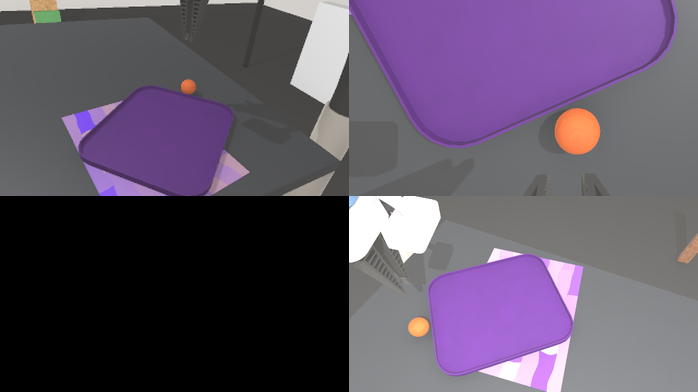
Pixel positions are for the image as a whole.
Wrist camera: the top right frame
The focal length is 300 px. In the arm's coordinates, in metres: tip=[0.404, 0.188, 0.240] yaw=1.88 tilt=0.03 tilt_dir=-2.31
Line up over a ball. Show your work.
Ball: at (577, 130)
Going straight down, the gripper lands at: (567, 97)
Gap right in the image ≈ 0.008 m
Gap up in the image ≈ -0.020 m
Image right, in the arm's axes = (cos(yaw), sin(yaw)) = (cos(1.88), sin(1.88)) = (-0.304, 0.953)
Image up, in the arm's axes = (-sin(yaw), cos(yaw)) = (-0.953, -0.304)
Move = gap right × image right + gap up × image up = 0.008 × (-0.304, 0.953) + (-0.020) × (-0.953, -0.304) = (0.017, 0.014) m
Target = tip + move = (0.404, 0.188) + (0.017, 0.014) = (0.421, 0.202) m
Distance to move = √(0.017² + 0.014²) = 0.022 m
Lined up to begin with (within 0.02 m)? 0.022 ≥ 0.02, so no
